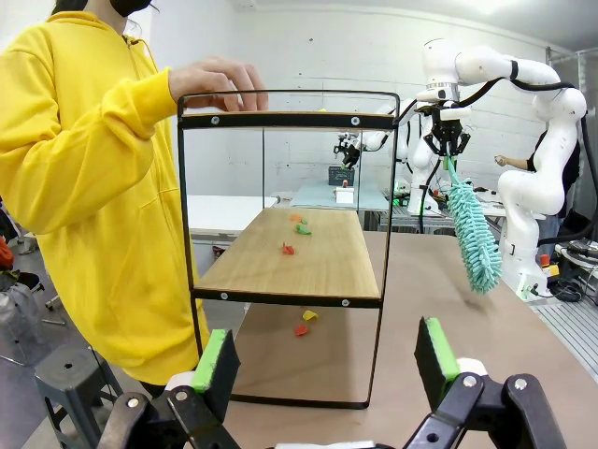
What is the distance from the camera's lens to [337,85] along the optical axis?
3.403 metres

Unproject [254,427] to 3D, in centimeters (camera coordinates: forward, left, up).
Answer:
(34.7, 5.2, -23.1)

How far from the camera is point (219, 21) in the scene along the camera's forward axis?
108.82 inches

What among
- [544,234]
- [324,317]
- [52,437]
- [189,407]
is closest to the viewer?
[189,407]

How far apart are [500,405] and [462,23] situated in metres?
4.338

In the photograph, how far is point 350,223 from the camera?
60.9 centimetres

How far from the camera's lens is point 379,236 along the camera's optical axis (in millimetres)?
1080

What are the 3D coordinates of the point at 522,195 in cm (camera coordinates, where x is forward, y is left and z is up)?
(85.2, -66.3, 10.1)

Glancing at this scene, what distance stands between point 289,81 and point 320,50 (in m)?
0.489

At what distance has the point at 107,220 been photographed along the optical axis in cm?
42.9

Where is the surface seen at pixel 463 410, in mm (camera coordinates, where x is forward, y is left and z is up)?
(75, -44, -48)

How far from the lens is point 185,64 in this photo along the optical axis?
7.166 ft

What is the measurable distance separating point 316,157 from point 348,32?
1.471 metres

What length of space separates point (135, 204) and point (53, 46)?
0.886 feet

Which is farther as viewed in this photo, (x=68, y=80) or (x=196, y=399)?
(x=68, y=80)

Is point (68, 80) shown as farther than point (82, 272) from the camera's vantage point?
No

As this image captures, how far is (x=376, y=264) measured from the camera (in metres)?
0.848

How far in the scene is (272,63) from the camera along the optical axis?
336.9 cm

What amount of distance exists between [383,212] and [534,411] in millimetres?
2041

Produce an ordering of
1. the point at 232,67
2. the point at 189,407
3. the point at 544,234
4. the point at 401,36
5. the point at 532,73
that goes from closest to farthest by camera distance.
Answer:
the point at 189,407 < the point at 232,67 < the point at 532,73 < the point at 544,234 < the point at 401,36

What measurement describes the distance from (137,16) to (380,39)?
2.678 m

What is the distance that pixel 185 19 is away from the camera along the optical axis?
2.055 metres

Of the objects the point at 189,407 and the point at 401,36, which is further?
the point at 401,36
